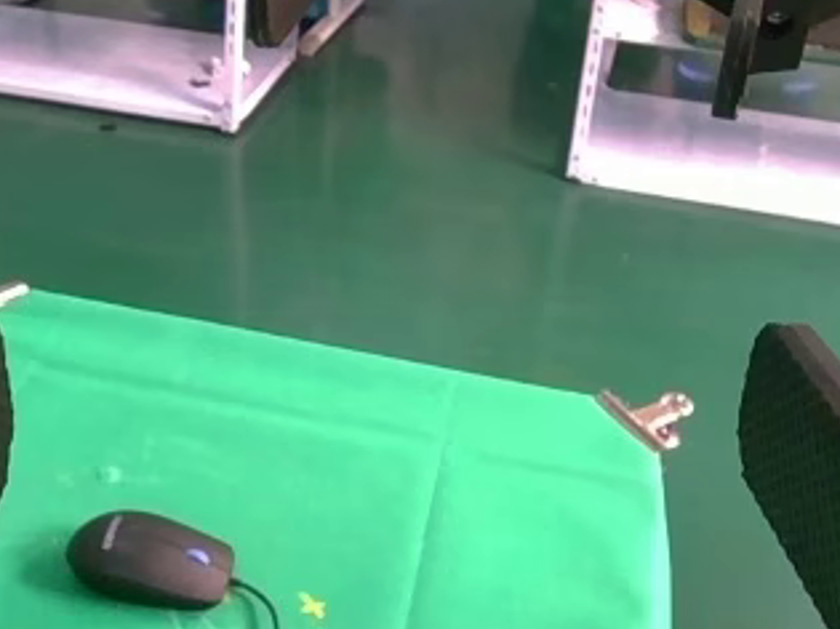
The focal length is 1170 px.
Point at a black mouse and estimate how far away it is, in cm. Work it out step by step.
Position in the image: (148, 561)
Endpoints: (139, 604), (160, 519)
Span in the image = sqrt((160 - 139)**2 + (604 - 519)**2) = 88 px
Actual span ~ 5.1 cm
Distance from the camera = focal length * actual span / span in the image = 1170 * 5.1 / 88 = 67.8 cm
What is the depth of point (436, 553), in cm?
74.0
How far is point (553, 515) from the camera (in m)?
0.775
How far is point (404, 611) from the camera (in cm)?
70.3
